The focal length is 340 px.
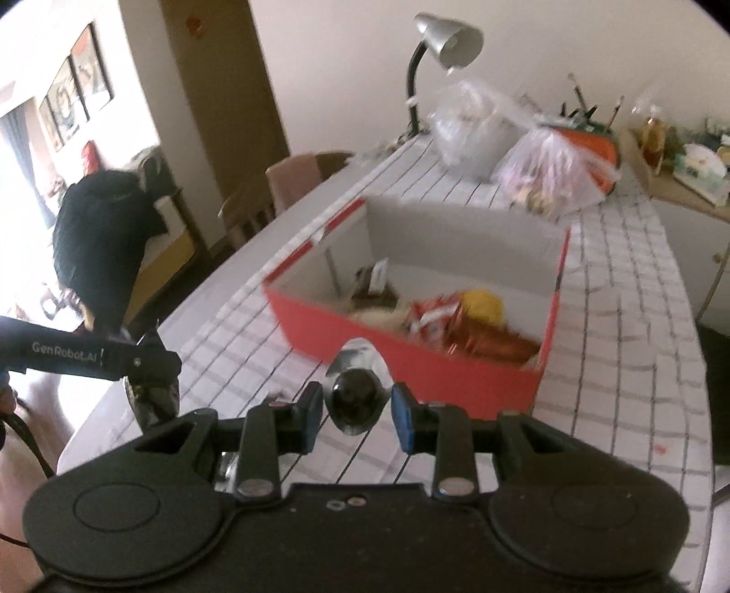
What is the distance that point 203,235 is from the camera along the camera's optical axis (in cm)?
213.2

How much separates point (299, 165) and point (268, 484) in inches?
38.83

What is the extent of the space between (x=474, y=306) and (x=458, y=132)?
0.481 meters

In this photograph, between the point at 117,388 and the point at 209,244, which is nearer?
the point at 117,388

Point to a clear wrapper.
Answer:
[356,394]

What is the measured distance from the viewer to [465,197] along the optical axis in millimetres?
634

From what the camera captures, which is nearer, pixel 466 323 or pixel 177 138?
pixel 466 323

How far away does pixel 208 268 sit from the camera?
205.4cm

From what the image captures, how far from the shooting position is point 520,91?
78.1 cm

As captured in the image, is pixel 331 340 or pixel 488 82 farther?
pixel 488 82

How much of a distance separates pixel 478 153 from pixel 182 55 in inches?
84.43

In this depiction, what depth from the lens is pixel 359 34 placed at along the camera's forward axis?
2.832ft

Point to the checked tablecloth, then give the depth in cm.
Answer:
(615, 319), 33.5 cm

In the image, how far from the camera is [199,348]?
0.449 meters

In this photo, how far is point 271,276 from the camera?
0.352 meters

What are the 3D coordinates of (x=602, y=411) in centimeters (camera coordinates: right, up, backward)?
(24.4, -10.2, -26.7)

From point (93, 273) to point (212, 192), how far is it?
1.057 metres

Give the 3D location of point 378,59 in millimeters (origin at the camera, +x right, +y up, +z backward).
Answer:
(65, 834, -909)

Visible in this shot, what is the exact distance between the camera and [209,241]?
2.185m
